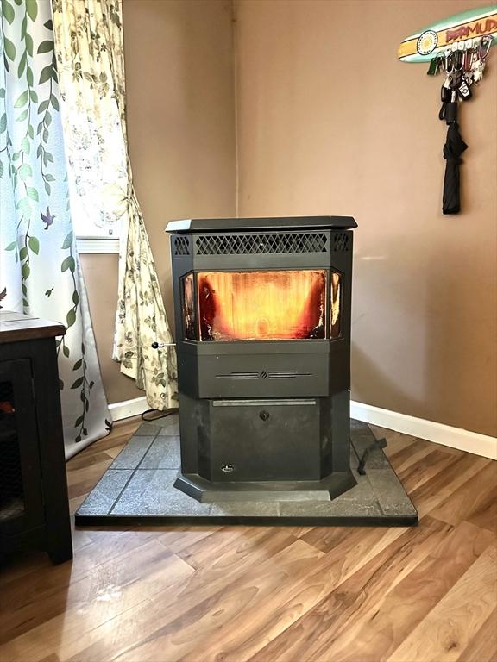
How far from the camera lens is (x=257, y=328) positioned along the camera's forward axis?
1.46m

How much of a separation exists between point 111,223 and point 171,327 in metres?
0.62

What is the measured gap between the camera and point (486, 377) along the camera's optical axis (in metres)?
1.82

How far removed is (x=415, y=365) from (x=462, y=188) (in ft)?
2.49

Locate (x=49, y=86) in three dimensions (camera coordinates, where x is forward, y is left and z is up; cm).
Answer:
(176, 77, 94)

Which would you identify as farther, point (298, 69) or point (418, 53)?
point (298, 69)

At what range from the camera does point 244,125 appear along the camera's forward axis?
2586 mm

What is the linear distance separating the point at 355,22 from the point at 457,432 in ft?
6.06

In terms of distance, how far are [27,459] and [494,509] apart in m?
1.40

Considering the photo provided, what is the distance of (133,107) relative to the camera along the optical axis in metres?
2.15

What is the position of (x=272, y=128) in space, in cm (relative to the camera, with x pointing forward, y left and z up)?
(245, -13, 109)

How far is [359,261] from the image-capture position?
218cm

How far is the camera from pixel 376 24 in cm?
197

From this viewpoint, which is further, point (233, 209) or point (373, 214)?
point (233, 209)

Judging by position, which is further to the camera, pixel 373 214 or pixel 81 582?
pixel 373 214

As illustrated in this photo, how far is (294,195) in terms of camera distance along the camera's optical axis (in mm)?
2396

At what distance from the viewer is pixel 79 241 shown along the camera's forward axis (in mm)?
2025

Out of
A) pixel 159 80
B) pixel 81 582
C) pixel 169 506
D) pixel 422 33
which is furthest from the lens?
pixel 159 80

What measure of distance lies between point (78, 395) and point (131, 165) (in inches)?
43.1

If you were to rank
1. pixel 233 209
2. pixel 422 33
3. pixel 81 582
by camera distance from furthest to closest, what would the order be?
pixel 233 209, pixel 422 33, pixel 81 582

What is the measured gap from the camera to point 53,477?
1.22m

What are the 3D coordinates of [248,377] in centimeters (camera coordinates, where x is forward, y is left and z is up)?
(146, 0, -15)

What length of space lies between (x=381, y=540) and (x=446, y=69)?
173 cm
